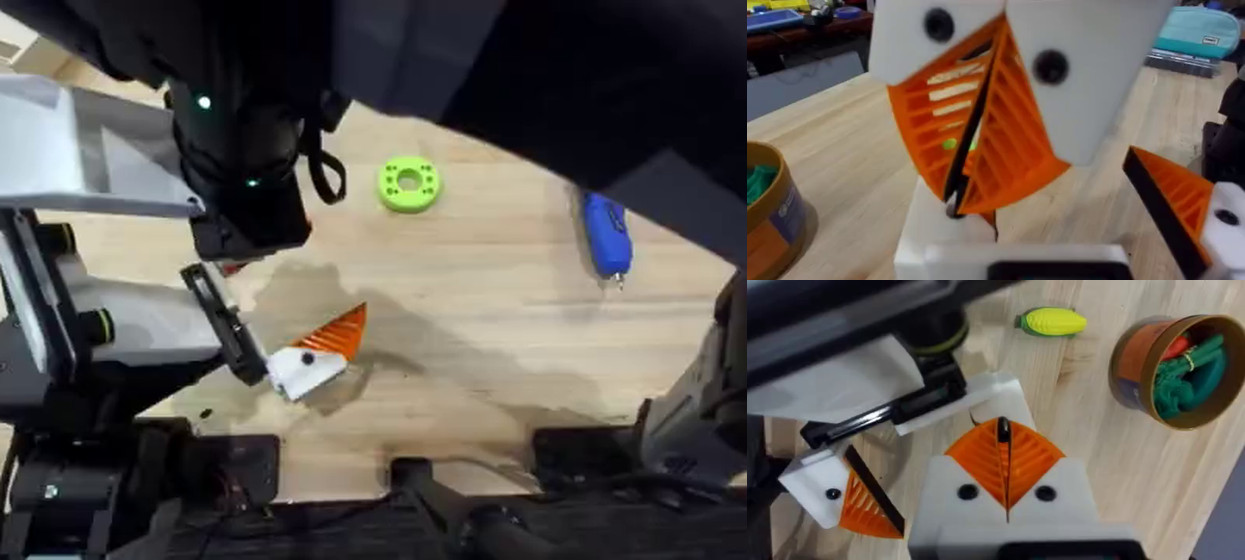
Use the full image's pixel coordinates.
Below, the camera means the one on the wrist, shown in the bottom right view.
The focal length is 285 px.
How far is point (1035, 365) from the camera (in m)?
0.389
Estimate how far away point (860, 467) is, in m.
0.214
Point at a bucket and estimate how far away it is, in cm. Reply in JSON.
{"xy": [1129, 365], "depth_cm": 36.5}
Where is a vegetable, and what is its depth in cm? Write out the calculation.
Position in the image: (1053, 321)
Opposite edges: (1015, 321), (1086, 321)
Span in pixels = 1086 - 1015 = 71 px
Physical span ≈ 8.9 cm
Distance from the camera = focal length × physical span / span in pixels = 285 × 8.9 / 71 = 35.7 cm
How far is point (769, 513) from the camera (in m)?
0.382
